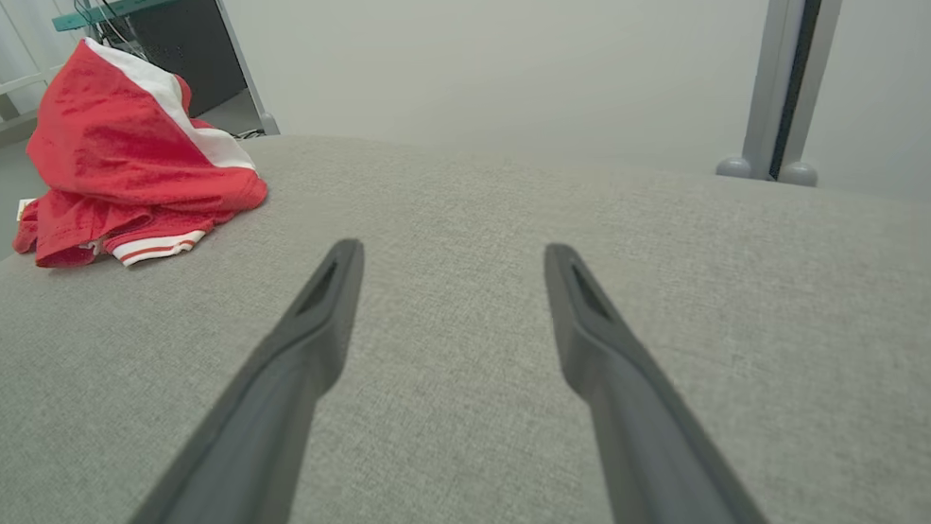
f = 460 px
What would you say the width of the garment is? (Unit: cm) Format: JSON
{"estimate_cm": 17.0}

